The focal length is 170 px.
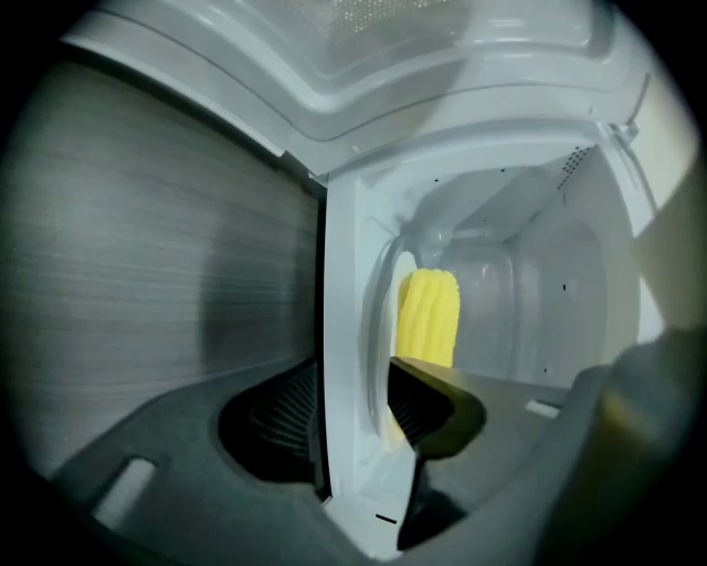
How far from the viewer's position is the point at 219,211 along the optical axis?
7.3cm

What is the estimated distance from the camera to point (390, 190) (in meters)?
0.13

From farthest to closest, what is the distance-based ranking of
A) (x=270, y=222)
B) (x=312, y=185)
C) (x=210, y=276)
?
(x=312, y=185)
(x=270, y=222)
(x=210, y=276)

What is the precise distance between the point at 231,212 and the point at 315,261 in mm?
72

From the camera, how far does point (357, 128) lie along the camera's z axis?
0.08 meters

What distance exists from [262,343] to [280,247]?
6.4 cm

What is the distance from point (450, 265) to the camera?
29.8 centimetres

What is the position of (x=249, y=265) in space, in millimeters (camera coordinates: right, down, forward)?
(-62, -9, 89)

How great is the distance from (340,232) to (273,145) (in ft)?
0.25

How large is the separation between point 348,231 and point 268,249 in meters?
0.06

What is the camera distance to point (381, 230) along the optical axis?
0.483 feet

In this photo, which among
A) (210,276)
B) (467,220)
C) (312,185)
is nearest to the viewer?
(210,276)

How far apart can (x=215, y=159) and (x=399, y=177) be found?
12.2 cm

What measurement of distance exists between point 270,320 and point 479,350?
35.4 cm

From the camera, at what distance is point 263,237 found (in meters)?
0.10

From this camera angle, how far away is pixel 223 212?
0.07m

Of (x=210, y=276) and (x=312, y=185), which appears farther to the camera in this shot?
(x=312, y=185)

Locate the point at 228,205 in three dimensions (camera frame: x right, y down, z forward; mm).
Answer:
(-71, -44, 77)

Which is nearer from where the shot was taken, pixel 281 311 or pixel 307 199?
pixel 281 311

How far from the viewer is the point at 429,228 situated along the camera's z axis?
9.56 inches

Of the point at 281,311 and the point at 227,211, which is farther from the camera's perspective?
the point at 281,311

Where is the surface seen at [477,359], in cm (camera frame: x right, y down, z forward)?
(23.9, 15.1, 26.0)

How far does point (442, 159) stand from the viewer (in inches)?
3.41
